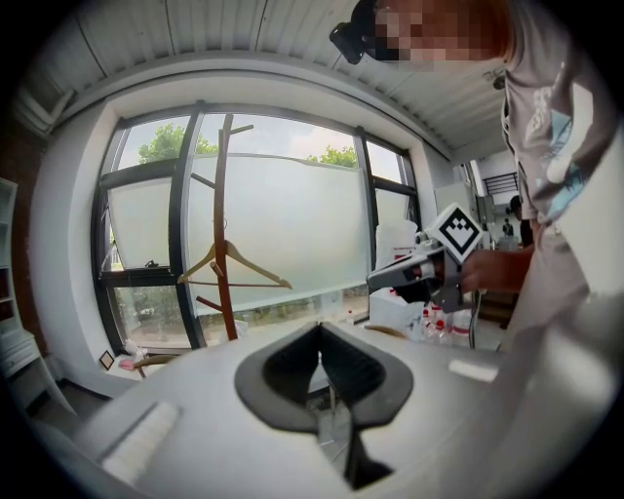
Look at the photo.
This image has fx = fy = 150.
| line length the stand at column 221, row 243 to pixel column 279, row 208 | 0.81 metres |
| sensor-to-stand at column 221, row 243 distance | 0.41 metres |
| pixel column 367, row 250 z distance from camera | 1.48 metres |
